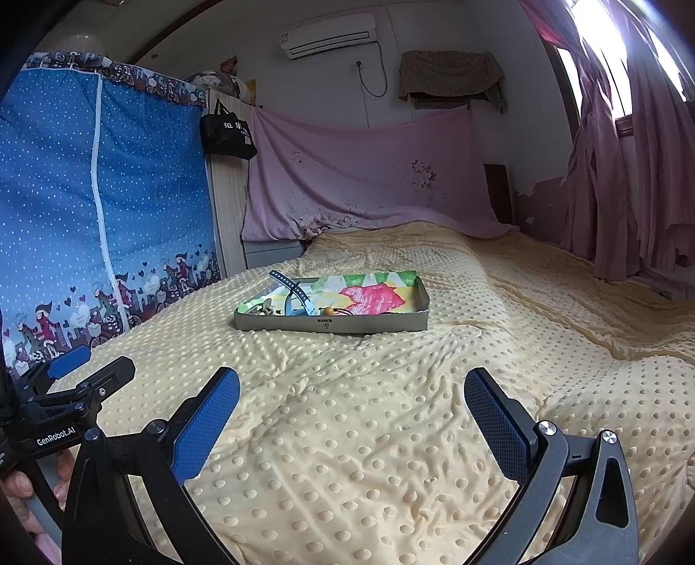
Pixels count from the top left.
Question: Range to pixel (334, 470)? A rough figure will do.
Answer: 19 cm

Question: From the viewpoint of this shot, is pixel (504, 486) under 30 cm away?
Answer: Yep

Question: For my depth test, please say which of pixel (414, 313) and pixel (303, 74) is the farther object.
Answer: Pixel (303, 74)

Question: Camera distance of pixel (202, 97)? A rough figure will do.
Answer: 115 cm

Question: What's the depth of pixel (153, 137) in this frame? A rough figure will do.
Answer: 85 cm

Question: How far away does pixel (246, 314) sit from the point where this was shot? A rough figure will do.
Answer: 46 cm

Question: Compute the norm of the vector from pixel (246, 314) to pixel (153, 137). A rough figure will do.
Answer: 115 cm

